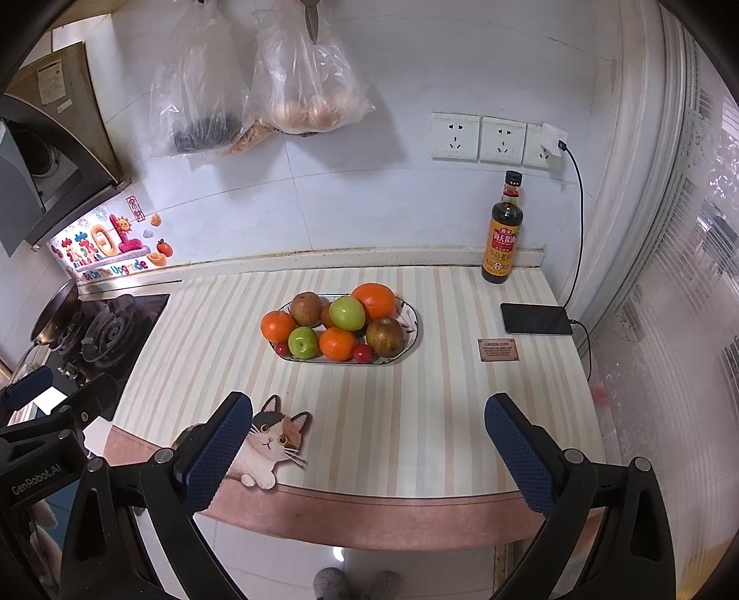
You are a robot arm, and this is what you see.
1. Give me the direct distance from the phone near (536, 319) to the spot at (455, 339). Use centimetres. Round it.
18 centimetres
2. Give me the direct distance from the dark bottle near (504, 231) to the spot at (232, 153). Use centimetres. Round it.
53 centimetres
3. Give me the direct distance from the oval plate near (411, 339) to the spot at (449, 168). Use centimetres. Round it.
33 centimetres
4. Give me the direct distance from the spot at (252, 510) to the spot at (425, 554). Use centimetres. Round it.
26 centimetres
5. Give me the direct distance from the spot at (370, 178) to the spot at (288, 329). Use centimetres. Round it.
32 centimetres
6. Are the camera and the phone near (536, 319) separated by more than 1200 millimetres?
no
